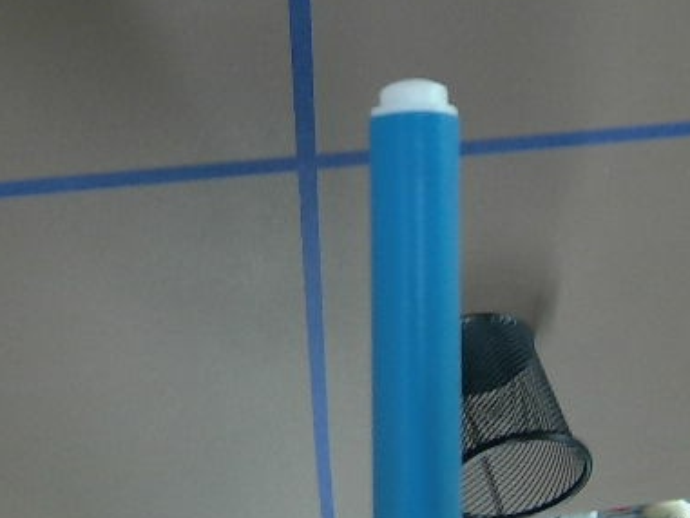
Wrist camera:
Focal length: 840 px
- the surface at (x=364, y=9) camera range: 375 mm
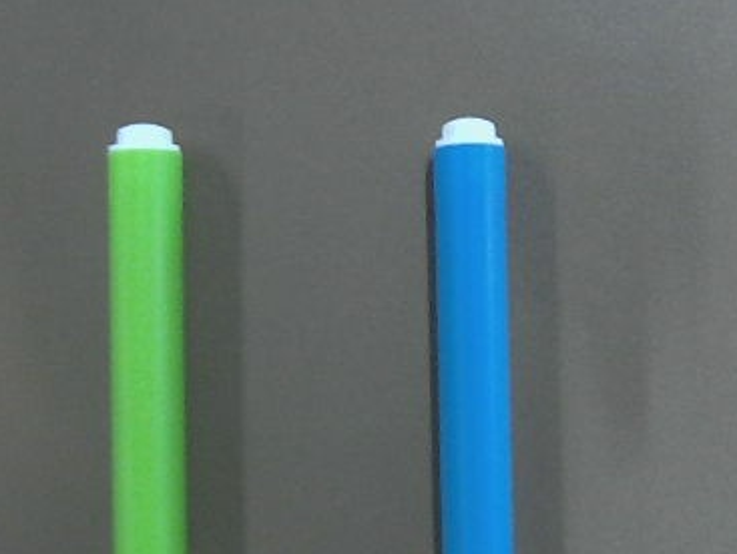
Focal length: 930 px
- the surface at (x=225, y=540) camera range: 218 mm
